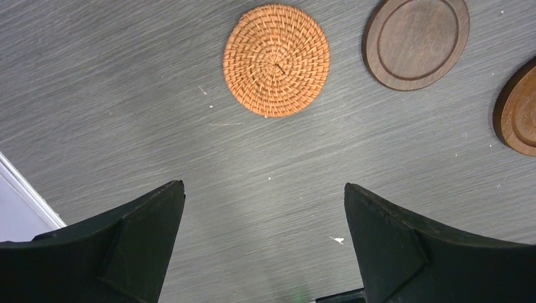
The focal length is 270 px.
Estimate how far the dark wooden coaster seen at (514,113) sits to the left or right of the gripper tips. Measure in centimetres. Number only. Use signs: + is left.

-24.2

State the lateral offset of the ringed brown coaster seen at (276,56) with respect to the gripper tips. Measure in centimetres. Number only. Use signs: + is left.

-1.0

Please estimate how far the dark wooden coaster seen at (514,113) lies ahead of the gripper tips along its pointing axis. Measure in centimetres. Number only.

11.6

